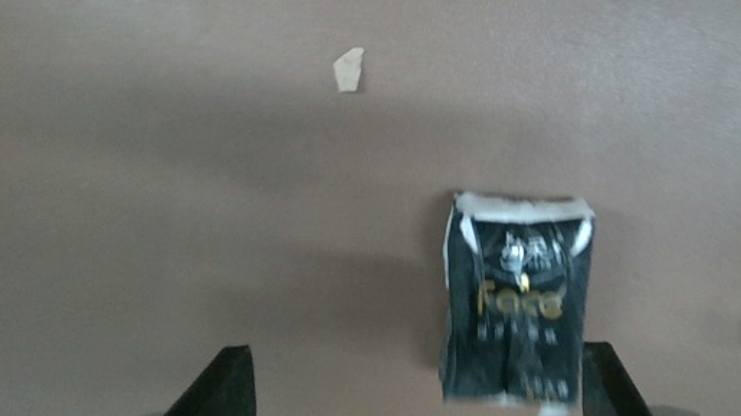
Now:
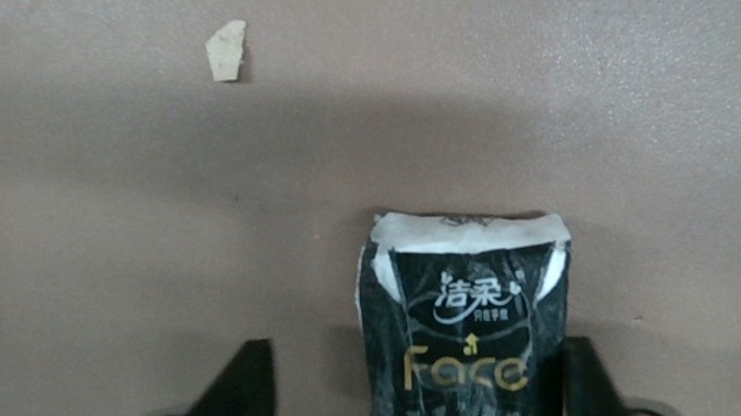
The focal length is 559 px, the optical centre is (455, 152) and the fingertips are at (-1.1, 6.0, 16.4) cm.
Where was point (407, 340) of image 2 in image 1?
[481, 279]
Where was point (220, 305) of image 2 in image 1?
[333, 255]
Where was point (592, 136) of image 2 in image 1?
[610, 144]
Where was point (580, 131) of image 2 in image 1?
[602, 141]
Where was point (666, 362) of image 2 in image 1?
[656, 311]
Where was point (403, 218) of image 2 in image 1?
[475, 196]
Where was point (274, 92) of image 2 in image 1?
[382, 102]
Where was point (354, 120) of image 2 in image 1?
[440, 125]
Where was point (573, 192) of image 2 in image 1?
[595, 184]
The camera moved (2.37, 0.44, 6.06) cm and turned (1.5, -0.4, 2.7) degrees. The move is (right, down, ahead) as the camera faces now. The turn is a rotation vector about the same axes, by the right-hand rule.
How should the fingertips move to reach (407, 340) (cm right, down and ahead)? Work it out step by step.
Same point in image 1: (481, 279)
Lens distortion: small
With the camera's turn undone = (481, 279) rotated by (-1.5, 0.4, -2.7) degrees = (491, 293)
Shift in x = 491 − 407 = 84 px
Pixels from centre = 491 − 455 = 36 px
Depth = (focal length × move right − pixels from centre × move ahead) / shift = (559 × 2.37 − 36 × 6.06) / 84 = (1324.83 − 218.16) / 84 = 1106.67 / 84 = 13.2 cm
Right of the camera = (x − centre x) × depth / focal length = (407 − 455) × 13.2 / 559 = -1.1 cm
Down from the camera = (y − centre y) × depth / focal length = (340 − 152) × 13.2 / 559 = 4.4 cm
Offset = (right, down, depth) − fingertips = (-1.1, 4.4, 13.2) − (-1.1, 6.0, 16.4) = (0.0, -1.6, -3.2) cm
Would the fingertips close on that exact spot? no
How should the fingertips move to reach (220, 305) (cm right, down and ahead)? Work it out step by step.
Same point in image 1: (333, 255)
Lens distortion: small
With the camera's turn undone = (333, 255) rotated by (-1.5, 0.4, -2.7) degrees = (342, 276)
Shift in x = 342 − 220 = 122 px
Pixels from centre = 342 − 455 = -113 px
Depth = (focal length × move right − pixels from centre × move ahead) / shift = (559 × 2.37 − (-113) × 6.06) / 122 = (1324.83 − (-684.78)) / 122 = 2009.61 / 122 = 16.5 cm
Right of the camera = (x − centre x) × depth / focal length = (220 − 455) × 16.5 / 559 = -6.9 cm
Down from the camera = (y − centre y) × depth / focal length = (305 − 152) × 16.5 / 559 = 4.5 cm
Offset = (right, down, depth) − fingertips = (-6.9, 4.5, 16.5) − (-1.1, 6.0, 16.4) = (-5.8, -1.5, 0.1) cm
Would the fingertips close on that exact spot? no
